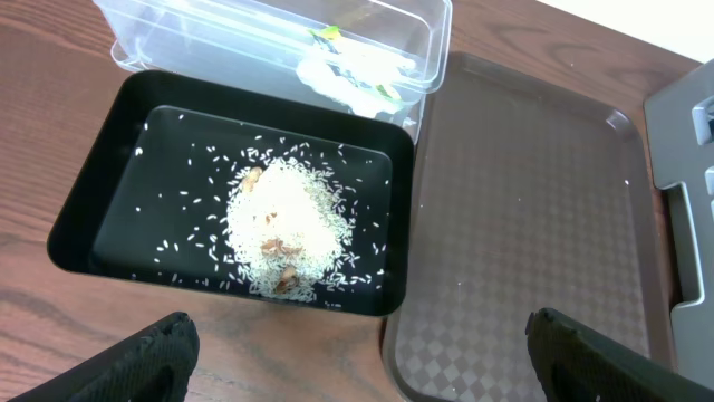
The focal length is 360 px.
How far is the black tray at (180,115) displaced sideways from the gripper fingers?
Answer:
7.0 inches to the left
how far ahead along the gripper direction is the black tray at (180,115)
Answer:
about 11.3 inches
